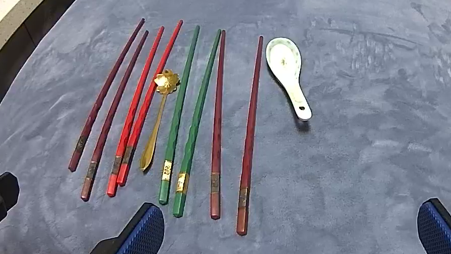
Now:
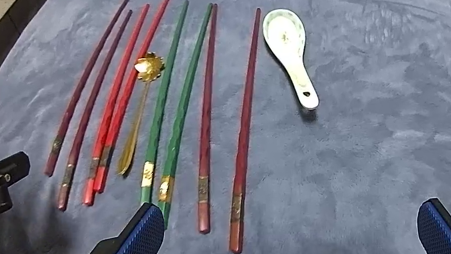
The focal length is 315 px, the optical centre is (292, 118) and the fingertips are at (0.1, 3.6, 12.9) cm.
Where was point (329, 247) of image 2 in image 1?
[319, 232]
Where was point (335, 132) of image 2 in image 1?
[324, 141]
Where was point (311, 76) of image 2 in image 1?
[305, 95]
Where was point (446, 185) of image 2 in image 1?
[416, 185]
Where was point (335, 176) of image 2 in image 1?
[324, 175]
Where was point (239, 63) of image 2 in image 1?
[244, 82]
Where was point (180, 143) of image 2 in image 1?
[195, 146]
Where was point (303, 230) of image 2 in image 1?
[297, 218]
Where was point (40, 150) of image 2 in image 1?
[62, 148]
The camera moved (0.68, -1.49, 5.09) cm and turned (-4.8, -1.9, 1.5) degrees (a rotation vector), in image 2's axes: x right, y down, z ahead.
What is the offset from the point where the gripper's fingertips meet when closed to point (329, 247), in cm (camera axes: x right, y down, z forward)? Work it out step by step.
In image 1: (319, 232)
Lens distortion: small
Corrected for the turn = (319, 232) rotated by (4.8, 1.9, -1.5) degrees = (331, 202)
Disparity in y = 202 − 247 = -45 px
Pixels from centre = 202 − 118 = 84 px
Depth = (focal length × move down − pixels from centre × move ahead) / disparity = (315 × (-1.49) − 84 × 5.09) / (-45) = (-469.35 − 427.56) / (-45) = -896.91 / (-45) = 19.9 cm
Right of the camera ≈ 2.5 cm
Down from the camera ≈ 8.7 cm
Offset = (right, down, depth) − fingertips = (2.5, 8.7, 19.9) − (0.1, 3.6, 12.9) = (2.4, 5.1, 7.0) cm
Would closing now pinch that exact spot? no
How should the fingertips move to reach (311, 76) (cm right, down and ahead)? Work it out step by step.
In image 1: (305, 95)
Lens distortion: small
Corrected for the turn = (305, 95) rotated by (4.8, 1.9, -1.5) degrees = (315, 68)
Disparity in y = 68 − 76 = -8 px, too small to triangulate
Depth ≈ 27.0 cm
Right of the camera = (x − centre x) × depth / focal length = (311 − 292) × 27.0 / 315 = 1.6 cm
Down from the camera = (y − centre y) × depth / focal length = (76 − 118) × 27.0 / 315 = -3.6 cm
Offset = (right, down, depth) − fingertips = (1.6, -3.6, 27.0) − (0.1, 3.6, 12.9) = (1.5, -7.2, 14.1) cm
Would closing now pinch that exact spot? no
